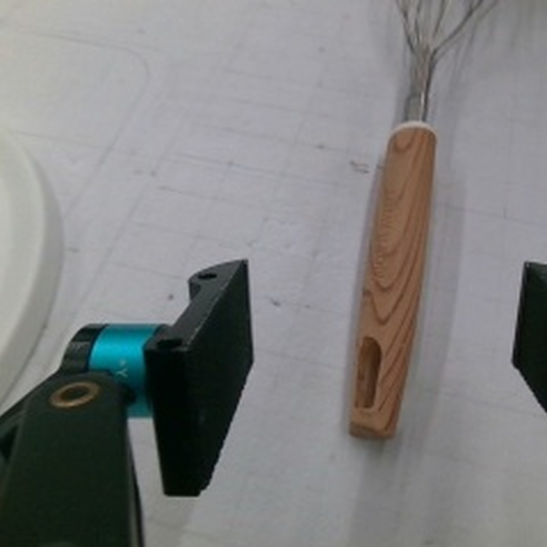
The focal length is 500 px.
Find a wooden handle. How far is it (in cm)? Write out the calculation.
Location: (402, 213)
Endpoints: (366, 277), (421, 284)
Apparent size = √((421 - 366)² + (284 - 277)²) = 55 px
True size ≈ 1.9 cm
Depth = focal length · true size / apparent size = 500 · 1.9 / 55 = 17.3 cm
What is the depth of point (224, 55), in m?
0.26
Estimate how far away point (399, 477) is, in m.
0.15
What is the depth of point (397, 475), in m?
0.15
